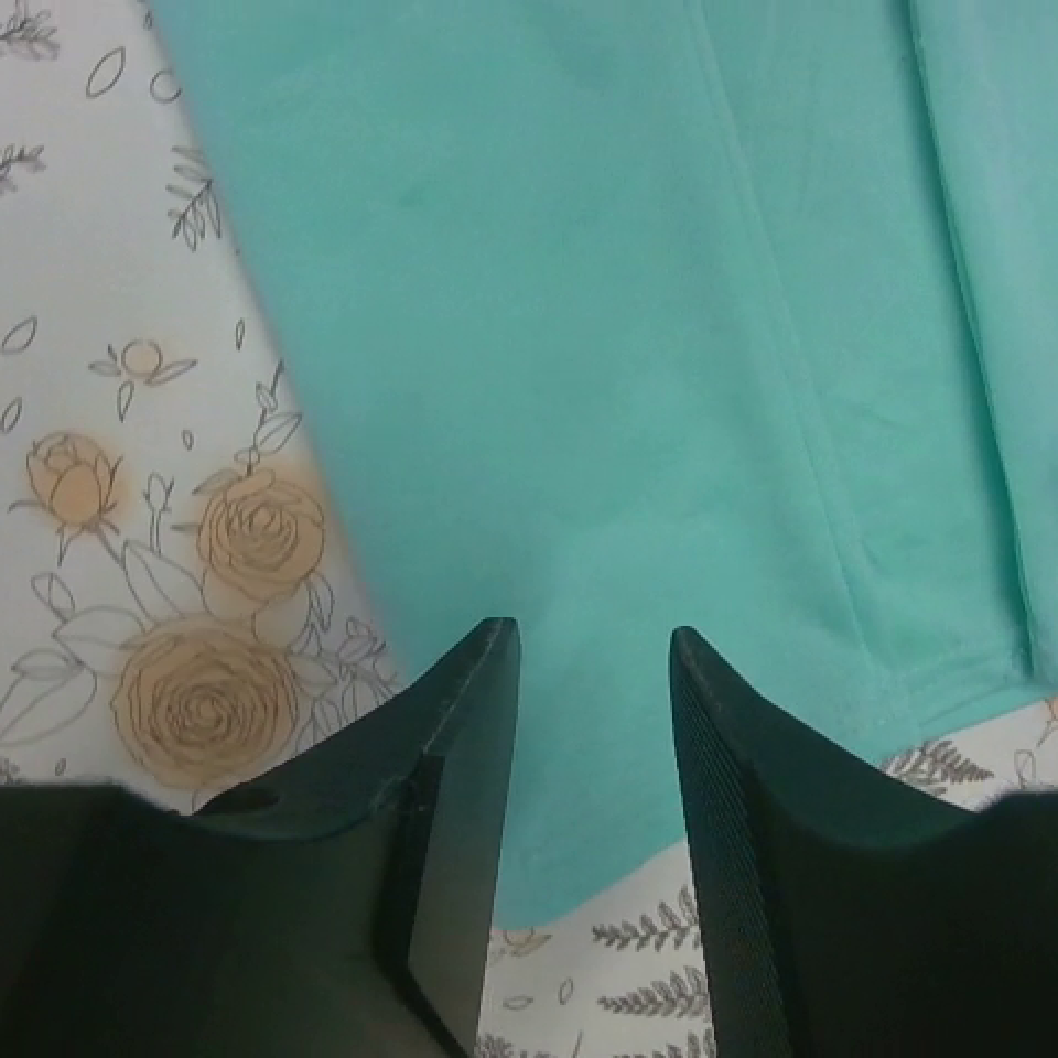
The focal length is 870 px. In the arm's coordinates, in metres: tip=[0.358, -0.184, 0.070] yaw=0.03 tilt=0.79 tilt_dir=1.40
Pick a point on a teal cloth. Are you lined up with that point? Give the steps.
Teal cloth: at (816, 331)
Where the gripper would land if it went straight down: (543, 590)
Gap right in the picture ≈ 0.065 m
Gap up in the picture ≈ 0.061 m
Picture right, in the arm's axes = (cos(yaw), sin(yaw)) = (cos(0.03), sin(0.03)) = (1.000, 0.030)
Picture up, in the arm's axes = (-sin(yaw), cos(yaw)) = (-0.030, 1.000)
Move = gap right * picture right + gap up * picture up = 0.065 * (1.000, 0.030) + 0.061 * (-0.030, 1.000) = (0.063, 0.063) m
Goal = tip + move = (0.358, -0.184) + (0.063, 0.063) = (0.421, -0.121) m
Length of the move = sqrt(0.063^2 + 0.063^2) = 0.089 m
Lined up (within 0.02 m)? 0.089 >= 0.02, so no
